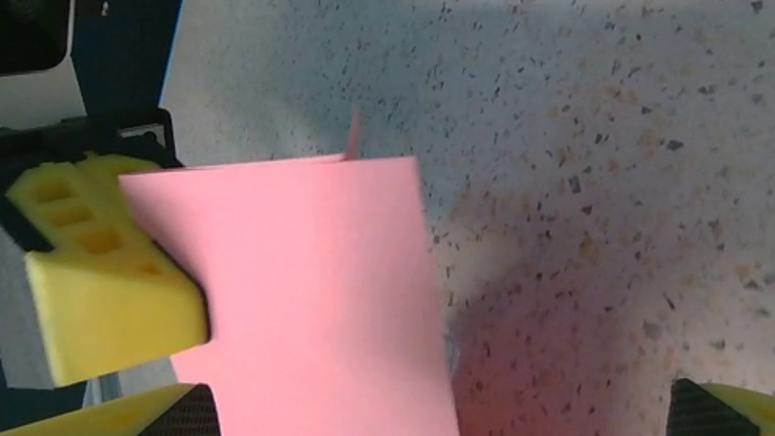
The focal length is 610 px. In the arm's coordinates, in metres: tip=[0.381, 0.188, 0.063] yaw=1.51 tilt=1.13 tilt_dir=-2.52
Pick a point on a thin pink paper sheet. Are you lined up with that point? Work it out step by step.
Thin pink paper sheet: pixel (324, 364)
Going straight down, the gripper lands at: (657, 406)
Error right in the image ≈ -0.037 m
Error up in the image ≈ 0.009 m
Image right, in the arm's axes = (cos(yaw), sin(yaw)) = (cos(1.51), sin(1.51)) = (0.061, 0.998)
Image up, in the arm's axes = (-sin(yaw), cos(yaw)) = (-0.998, 0.061)
Move = error right × image right + error up × image up = -0.037 × (0.061, 0.998) + 0.009 × (-0.998, 0.061) = (-0.011, -0.036) m
Target = tip + move = (0.381, 0.188) + (-0.011, -0.036) = (0.370, 0.152) m
Length of the move = √((-0.011)² + (-0.036)²) = 0.038 m
Lined up (within 0.02 m)? 0.038 ≥ 0.02, so no
